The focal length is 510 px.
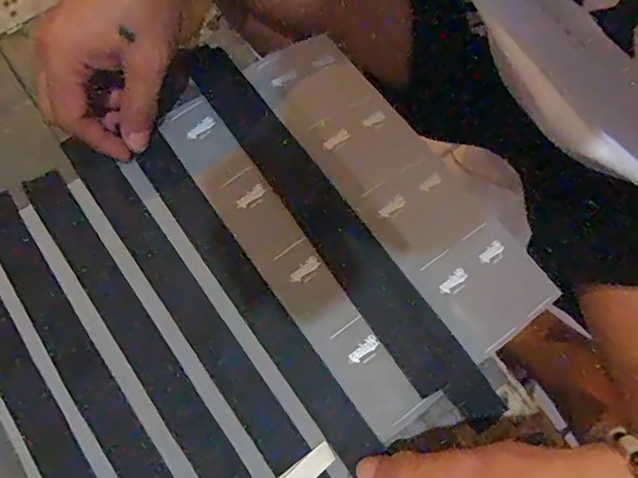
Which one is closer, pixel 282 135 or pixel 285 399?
pixel 285 399

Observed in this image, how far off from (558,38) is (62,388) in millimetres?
370

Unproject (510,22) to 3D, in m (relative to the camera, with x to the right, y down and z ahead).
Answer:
(0.124, -0.140, 0.327)

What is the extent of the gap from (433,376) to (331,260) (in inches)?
3.73

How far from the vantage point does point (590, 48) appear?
279mm

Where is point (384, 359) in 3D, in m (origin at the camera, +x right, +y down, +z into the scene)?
(0.041, 0.074, 0.319)

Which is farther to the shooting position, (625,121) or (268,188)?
(268,188)

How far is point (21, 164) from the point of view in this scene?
1.163 ft

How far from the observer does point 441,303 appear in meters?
0.33

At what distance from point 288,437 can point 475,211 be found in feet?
0.63

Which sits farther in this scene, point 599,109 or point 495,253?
point 495,253

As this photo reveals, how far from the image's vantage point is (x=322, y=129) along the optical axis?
36.1cm

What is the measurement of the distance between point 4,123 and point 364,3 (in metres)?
0.31

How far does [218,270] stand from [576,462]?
220 mm

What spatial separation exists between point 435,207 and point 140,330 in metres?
0.22

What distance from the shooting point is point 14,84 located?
1.225ft

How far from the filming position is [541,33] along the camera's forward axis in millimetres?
305

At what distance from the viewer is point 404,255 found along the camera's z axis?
334mm

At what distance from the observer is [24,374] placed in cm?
32.4

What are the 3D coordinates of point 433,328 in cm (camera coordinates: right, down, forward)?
(7.1, 5.5, 32.2)

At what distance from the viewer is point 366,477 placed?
29.3 centimetres
